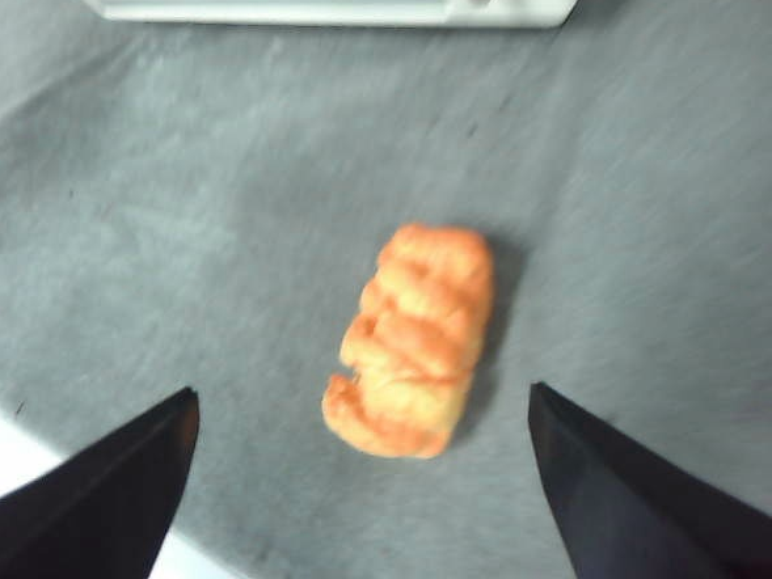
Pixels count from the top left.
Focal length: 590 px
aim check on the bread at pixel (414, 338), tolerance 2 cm no
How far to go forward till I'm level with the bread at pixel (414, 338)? Around 119 mm to go.
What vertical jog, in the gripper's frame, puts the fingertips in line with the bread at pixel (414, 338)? It's 50 mm down.
